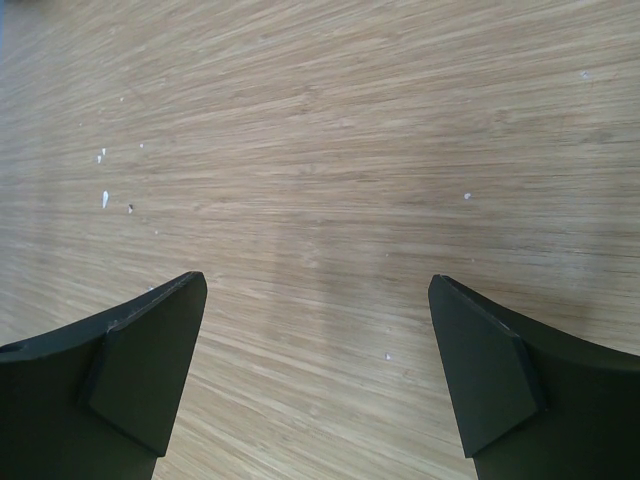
(1) Find how much deeper point (118,166) is than point (286,24) in this image.
Solution: 4.4 in
(2) Estimate the distance between the camera and point (549,343).
Solution: 3.3 in
(3) Along the viewing direction, how far away is point (529,328)?
Solution: 3.7 in
(4) From where the camera sits, does point (216,289) lie nearer than point (463,70)? Return a boolean.
Solution: false
(5) camera to point (63,133) distance pls
Solution: 16.4 in
(6) Q: distance between point (286,24) and point (63,133)?
Solution: 12.5 in
